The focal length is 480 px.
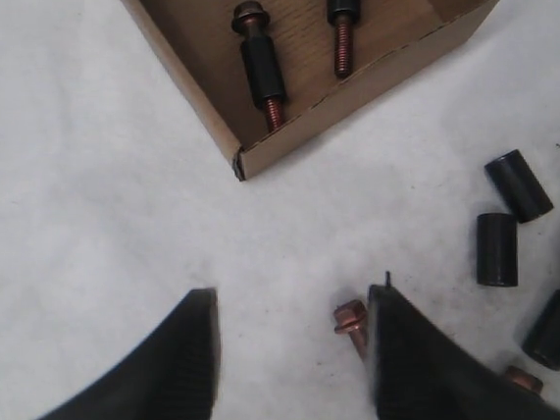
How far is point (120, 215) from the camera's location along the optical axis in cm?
25.9

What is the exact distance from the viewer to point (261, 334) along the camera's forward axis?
0.241m

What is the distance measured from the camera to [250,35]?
0.251 meters

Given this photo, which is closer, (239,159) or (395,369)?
(395,369)

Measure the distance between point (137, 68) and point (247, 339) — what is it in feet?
0.519

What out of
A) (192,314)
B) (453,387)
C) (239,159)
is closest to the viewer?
(453,387)

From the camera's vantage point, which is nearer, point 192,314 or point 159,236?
point 192,314

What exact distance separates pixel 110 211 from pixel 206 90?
0.082 m

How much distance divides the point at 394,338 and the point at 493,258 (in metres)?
0.160

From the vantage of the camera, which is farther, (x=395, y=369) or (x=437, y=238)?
(x=437, y=238)

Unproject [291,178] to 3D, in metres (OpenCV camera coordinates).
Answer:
(0.006, -0.017, 0.253)

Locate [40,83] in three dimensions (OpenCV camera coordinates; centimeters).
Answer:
(-13.1, -6.9, 26.6)

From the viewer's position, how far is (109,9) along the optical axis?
27.5cm

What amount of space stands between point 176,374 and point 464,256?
0.660ft

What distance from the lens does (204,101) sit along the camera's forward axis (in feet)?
0.698

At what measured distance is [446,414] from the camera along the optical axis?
6.8cm

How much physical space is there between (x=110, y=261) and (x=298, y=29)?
16.0 cm

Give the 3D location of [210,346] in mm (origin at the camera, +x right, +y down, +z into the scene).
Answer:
(-15, 29, 107)

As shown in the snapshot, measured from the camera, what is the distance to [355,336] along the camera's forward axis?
0.230 meters

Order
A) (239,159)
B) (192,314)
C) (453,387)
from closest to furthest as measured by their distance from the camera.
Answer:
(453,387)
(192,314)
(239,159)

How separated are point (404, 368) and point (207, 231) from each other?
0.563ft

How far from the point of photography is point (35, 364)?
0.801ft

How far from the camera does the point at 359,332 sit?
9.00 inches
